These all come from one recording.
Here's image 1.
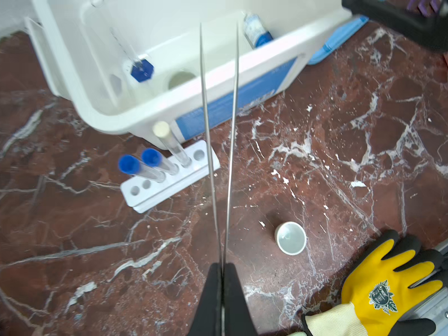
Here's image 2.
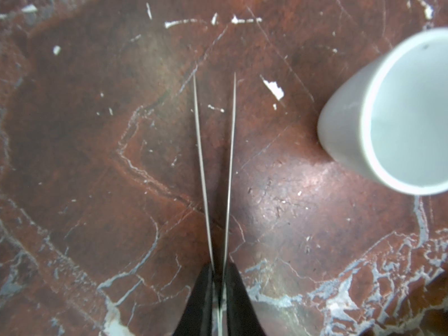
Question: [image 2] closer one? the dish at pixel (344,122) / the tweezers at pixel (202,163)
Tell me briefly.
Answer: The dish is nearer.

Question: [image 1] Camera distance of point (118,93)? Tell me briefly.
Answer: Somewhere near 24.8cm.

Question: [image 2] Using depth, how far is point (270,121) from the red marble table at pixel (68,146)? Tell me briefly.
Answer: Around 9.4cm.

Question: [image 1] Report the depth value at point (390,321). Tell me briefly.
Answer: Around 27.6cm.

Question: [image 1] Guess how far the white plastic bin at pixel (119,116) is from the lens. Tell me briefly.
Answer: 16.6cm from the camera.

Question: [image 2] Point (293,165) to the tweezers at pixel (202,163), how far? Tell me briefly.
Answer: I get 4.5cm.

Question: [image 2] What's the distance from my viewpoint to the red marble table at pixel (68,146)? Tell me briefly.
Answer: 8.4cm, roughly.

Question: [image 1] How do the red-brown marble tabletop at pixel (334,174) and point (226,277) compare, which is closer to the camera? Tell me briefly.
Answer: That's point (226,277).

